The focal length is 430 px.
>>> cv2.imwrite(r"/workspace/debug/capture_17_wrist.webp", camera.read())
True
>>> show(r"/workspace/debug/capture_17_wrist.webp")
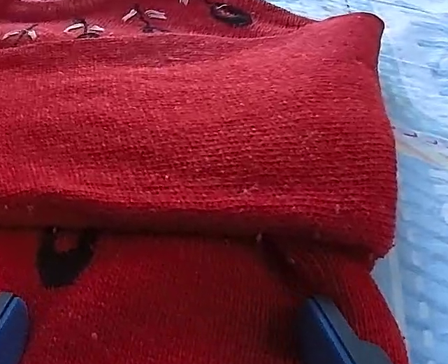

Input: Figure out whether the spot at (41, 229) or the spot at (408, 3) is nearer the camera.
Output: Looking at the spot at (408, 3) and the spot at (41, 229), the camera sits closer to the spot at (41, 229).
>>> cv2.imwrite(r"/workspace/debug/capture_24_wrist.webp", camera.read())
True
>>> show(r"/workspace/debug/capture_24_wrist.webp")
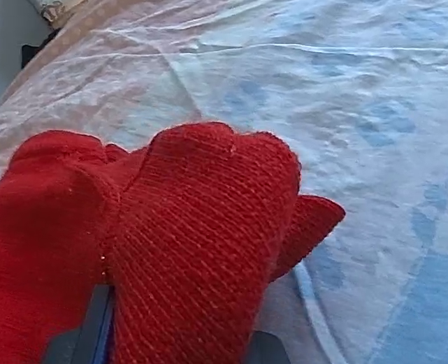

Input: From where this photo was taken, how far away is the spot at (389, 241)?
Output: The camera is separated from the spot at (389, 241) by 0.142 metres.
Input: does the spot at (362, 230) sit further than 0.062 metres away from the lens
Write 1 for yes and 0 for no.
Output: 1
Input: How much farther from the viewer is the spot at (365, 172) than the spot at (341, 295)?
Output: With the spot at (341, 295) set to zero depth, the spot at (365, 172) sits at 0.025 metres.
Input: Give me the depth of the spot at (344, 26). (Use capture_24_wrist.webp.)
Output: By my estimate, the spot at (344, 26) is 0.227 metres from the camera.
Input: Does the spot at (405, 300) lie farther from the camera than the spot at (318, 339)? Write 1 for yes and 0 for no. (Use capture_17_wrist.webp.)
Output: 1
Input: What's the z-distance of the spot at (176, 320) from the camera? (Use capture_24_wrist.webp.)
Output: Measured from the camera, the spot at (176, 320) is 0.084 metres away.
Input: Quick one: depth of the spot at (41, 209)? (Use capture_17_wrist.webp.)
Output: The spot at (41, 209) sits 0.118 metres from the camera.
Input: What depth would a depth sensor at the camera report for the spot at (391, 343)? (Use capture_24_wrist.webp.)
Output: The camera sees the spot at (391, 343) at a depth of 0.121 metres.
